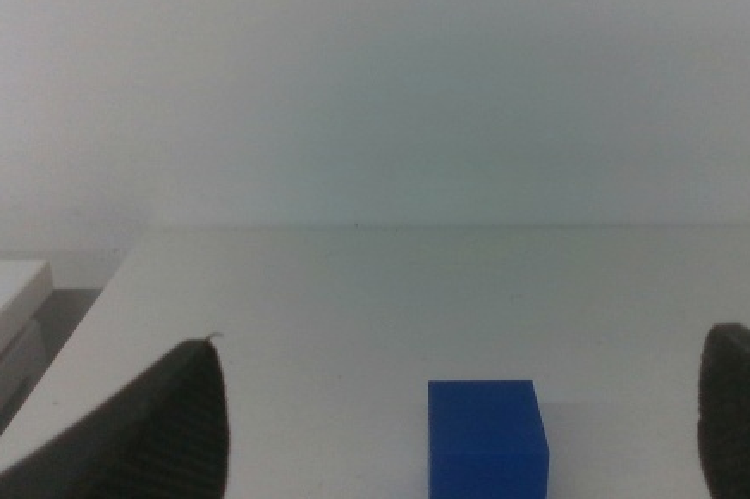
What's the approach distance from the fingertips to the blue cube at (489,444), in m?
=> 0.166 meters
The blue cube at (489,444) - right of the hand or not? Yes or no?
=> yes
